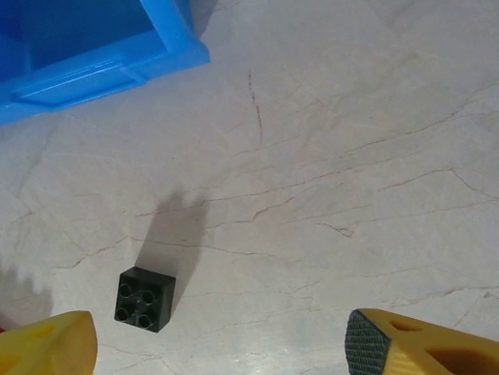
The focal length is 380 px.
(1) If this photo were flipped vertically, would the black lego at (146, 300) appear on the right or left side of the gripper?
Solution: left
(2) Sideways bump of the black lego at (146, 300) with the gripper: trailing edge is right or left, camera view?
Solution: right
